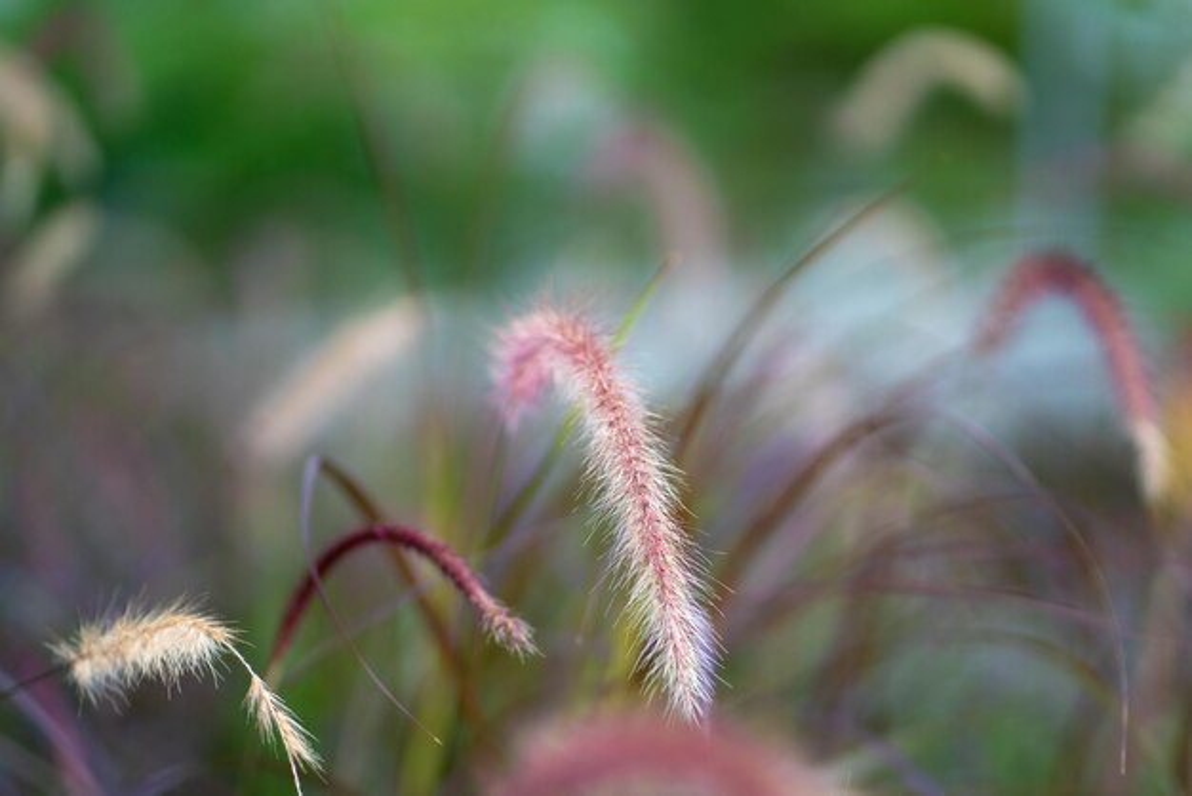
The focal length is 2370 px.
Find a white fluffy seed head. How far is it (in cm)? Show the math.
Location: (143, 650)
Endpoints: (59, 659), (233, 633)
Size in pixels = sqrt((233 - 59)^2 + (659 - 633)^2) = 176 px
True size ≈ 5.5 cm
Depth = focal length * true size / size in pixels = 2370 * 5.5 / 176 = 74.1 cm
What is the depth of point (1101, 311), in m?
0.91
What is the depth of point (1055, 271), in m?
0.93
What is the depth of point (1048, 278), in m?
0.92
